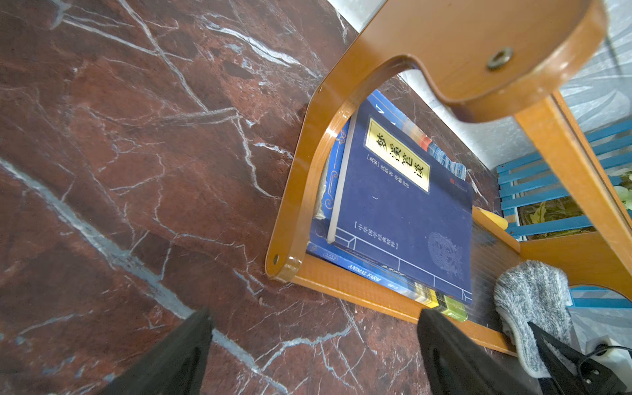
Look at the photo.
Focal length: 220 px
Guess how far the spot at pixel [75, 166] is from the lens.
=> roughly 0.122 meters
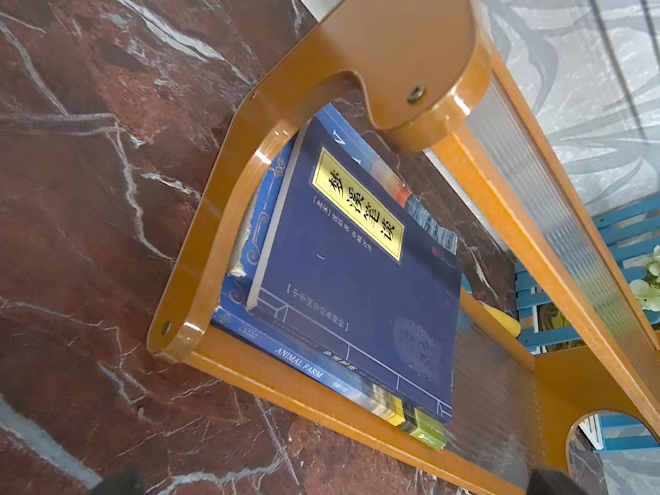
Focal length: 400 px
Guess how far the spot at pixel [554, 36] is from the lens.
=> roughly 0.464 meters
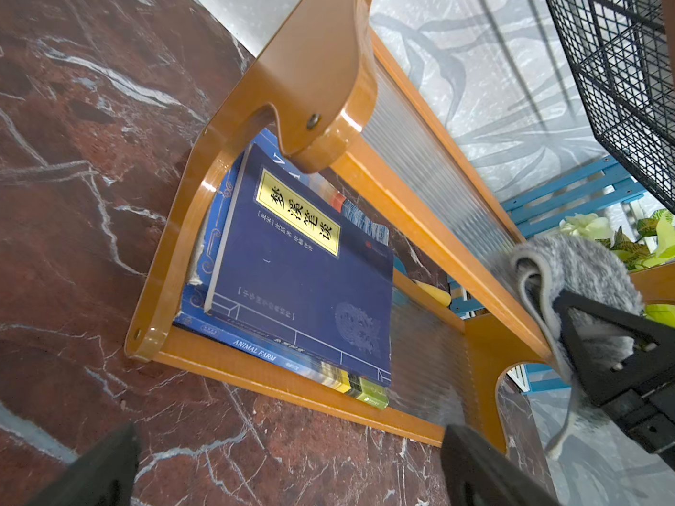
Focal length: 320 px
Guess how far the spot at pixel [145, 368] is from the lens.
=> roughly 0.175 meters
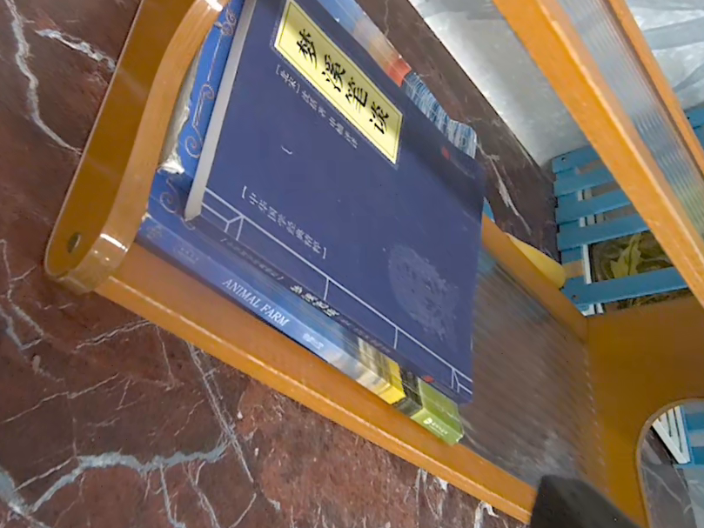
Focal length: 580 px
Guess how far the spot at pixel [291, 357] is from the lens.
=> roughly 0.241 meters
